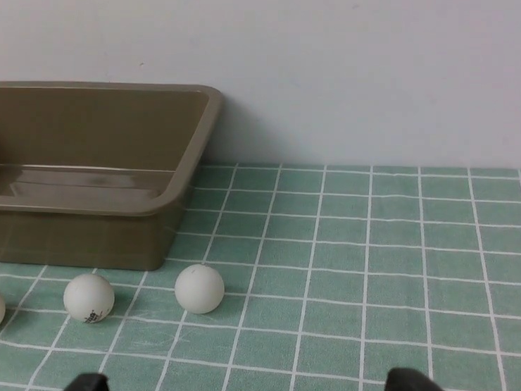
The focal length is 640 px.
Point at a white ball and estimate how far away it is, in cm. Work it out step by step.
Position in the image: (199, 287)
Endpoints: (174, 289), (224, 289)
Span in pixels = 224 - 174 = 50 px
Actual span ~ 3.9 cm
Distance from the camera = focal length * actual span / span in pixels = 640 * 3.9 / 50 = 49.9 cm
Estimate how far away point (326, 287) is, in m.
0.538
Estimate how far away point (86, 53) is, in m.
0.658
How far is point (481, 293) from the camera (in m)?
0.518
